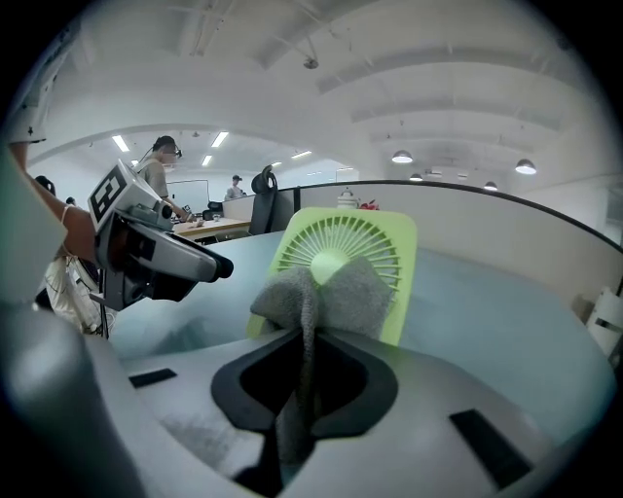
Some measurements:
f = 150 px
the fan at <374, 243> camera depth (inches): 5
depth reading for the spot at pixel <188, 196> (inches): 114
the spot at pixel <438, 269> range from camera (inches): 12
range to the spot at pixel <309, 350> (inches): 4
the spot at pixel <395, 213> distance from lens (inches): 5
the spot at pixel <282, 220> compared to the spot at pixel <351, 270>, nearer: spot at pixel <351, 270>
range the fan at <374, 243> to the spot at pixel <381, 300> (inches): 2
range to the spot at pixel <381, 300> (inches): 4
